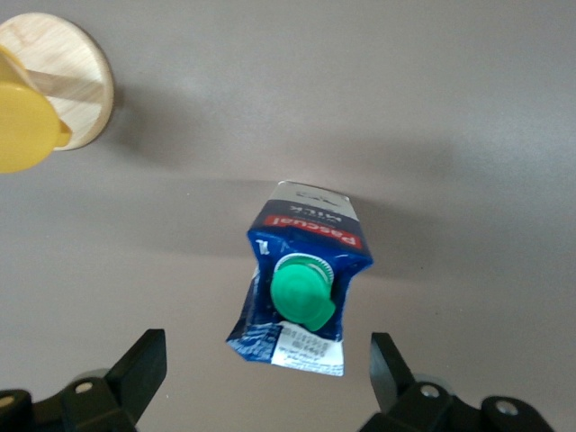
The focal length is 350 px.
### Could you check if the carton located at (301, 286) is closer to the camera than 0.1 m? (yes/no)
no

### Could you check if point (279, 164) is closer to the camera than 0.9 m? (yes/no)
yes

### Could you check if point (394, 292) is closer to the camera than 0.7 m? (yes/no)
yes

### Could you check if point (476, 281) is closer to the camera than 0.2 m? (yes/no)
no

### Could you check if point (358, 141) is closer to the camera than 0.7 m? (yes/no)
yes

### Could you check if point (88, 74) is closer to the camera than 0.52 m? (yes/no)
yes

